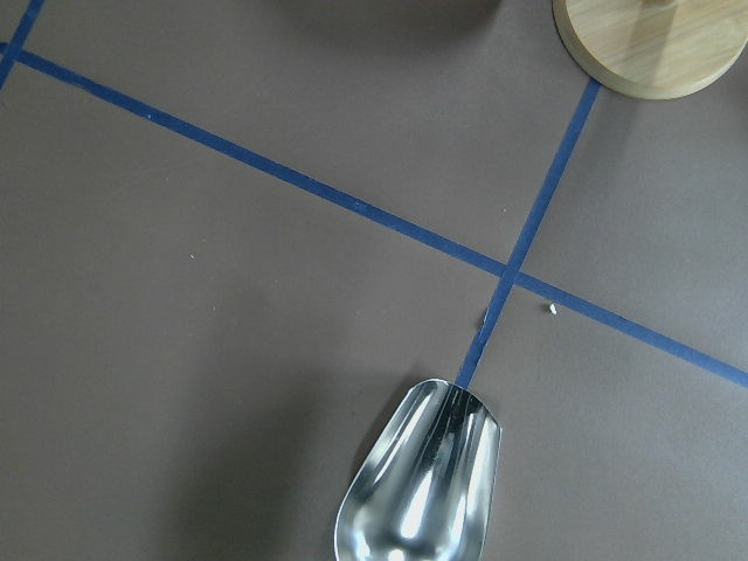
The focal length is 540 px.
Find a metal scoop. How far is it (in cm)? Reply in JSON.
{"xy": [416, 503], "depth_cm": 36.2}
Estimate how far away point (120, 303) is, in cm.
38.8
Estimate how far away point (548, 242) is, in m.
0.40
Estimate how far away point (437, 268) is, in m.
0.40
